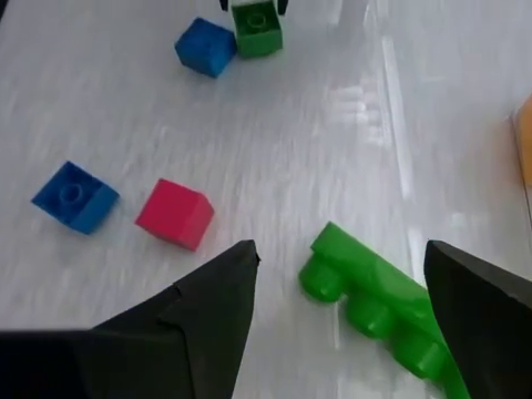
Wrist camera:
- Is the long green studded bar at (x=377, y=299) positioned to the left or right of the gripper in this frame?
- Right.
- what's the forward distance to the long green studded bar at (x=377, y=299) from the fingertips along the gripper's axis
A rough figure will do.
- 0.06 metres.
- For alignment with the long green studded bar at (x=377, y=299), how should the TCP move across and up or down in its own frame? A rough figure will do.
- 0.03 metres to the right / 0.06 metres down.
